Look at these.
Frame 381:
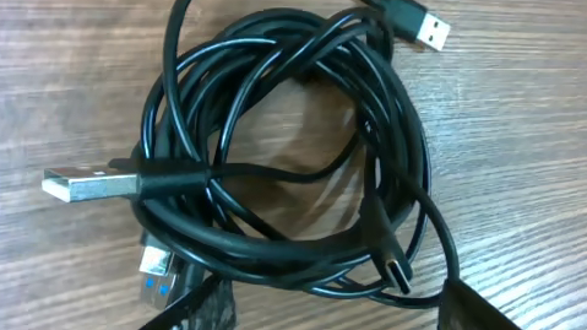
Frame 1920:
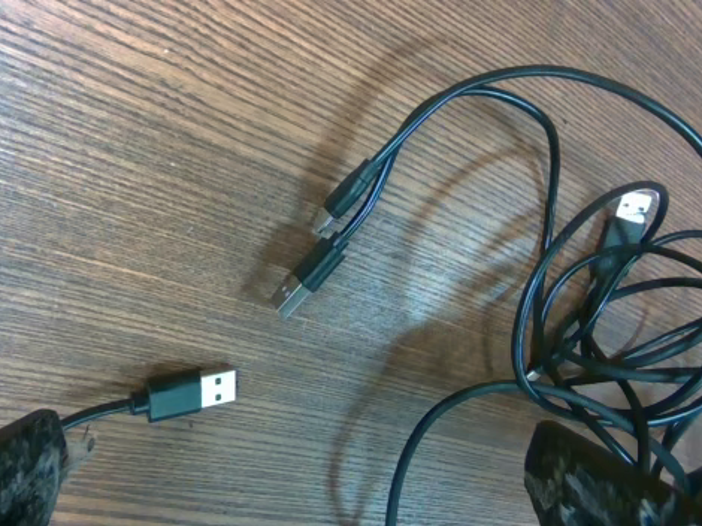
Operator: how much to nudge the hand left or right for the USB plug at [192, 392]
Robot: I need to move sideways to line up with the USB plug at [192, 392], and the move is 3.5 cm left.
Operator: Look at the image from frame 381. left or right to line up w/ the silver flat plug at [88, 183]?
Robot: The silver flat plug at [88, 183] is positioned to the gripper's left.
